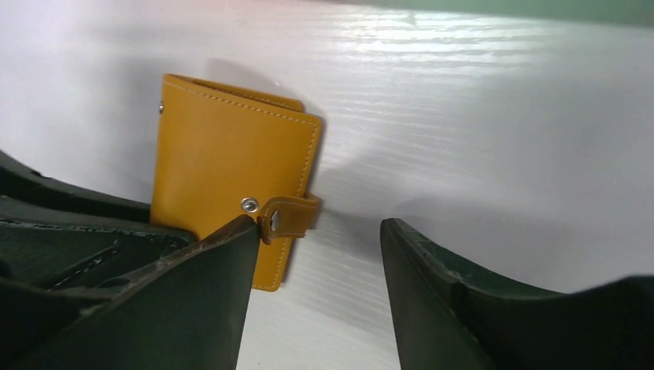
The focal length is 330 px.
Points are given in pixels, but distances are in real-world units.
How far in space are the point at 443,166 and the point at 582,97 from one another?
52 millimetres

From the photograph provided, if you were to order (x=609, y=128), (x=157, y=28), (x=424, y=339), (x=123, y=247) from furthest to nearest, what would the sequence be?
(x=157, y=28) → (x=123, y=247) → (x=609, y=128) → (x=424, y=339)

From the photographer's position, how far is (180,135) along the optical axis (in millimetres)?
162

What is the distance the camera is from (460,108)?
0.433 ft

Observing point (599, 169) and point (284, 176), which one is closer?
point (599, 169)

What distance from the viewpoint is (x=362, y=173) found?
157 mm

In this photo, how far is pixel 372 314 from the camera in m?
0.175

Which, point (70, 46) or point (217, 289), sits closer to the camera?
point (217, 289)

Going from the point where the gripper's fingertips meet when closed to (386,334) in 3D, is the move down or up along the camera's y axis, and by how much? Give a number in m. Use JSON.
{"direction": "down", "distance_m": 0.061}

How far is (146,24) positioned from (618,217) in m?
0.249

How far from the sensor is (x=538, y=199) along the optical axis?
0.127 meters

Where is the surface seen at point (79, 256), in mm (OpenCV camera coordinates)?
(-114, 34, 153)

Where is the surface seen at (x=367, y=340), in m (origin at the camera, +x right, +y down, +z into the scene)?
(0.023, 0.085, 0.180)

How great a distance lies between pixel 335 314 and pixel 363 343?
0.021m

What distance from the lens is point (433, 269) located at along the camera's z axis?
8.5 cm

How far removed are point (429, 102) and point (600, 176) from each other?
6.6cm

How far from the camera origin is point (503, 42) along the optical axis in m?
0.120

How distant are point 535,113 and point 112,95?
24.8cm

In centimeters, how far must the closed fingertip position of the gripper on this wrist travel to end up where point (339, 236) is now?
2.6

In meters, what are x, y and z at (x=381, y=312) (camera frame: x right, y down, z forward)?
(0.029, 0.067, 0.172)

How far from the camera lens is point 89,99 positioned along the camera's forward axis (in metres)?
0.238

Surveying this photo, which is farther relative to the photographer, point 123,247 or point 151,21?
point 151,21

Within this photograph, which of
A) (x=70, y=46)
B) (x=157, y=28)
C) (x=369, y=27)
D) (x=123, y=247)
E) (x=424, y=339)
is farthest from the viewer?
(x=70, y=46)

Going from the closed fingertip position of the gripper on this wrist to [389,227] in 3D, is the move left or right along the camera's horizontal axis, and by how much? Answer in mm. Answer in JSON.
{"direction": "right", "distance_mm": 29}

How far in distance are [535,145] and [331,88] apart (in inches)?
3.43

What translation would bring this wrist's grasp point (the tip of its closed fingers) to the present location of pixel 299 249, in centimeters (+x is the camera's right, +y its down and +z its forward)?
(-1.1, 1.8, 3.6)

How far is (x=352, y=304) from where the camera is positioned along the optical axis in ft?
0.586
